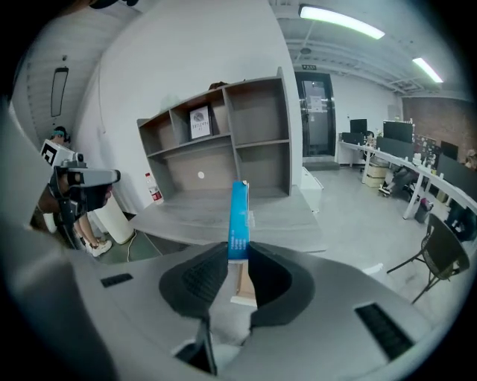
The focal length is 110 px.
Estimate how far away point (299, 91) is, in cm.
211.1
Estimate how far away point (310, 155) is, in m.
2.816
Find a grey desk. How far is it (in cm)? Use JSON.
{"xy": [223, 211], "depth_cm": 52.1}
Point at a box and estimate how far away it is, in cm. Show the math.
Pixel: (239, 216)
Edge pixels: (229, 221), (249, 222)
Apparent span = sqrt((249 - 229)^2 + (222 - 221)^2) = 20 px
Actual span: about 2.1 cm
Depth = focal length * actual span / apparent span = 110 * 2.1 / 20 = 11.6 cm
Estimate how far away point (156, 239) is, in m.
0.651
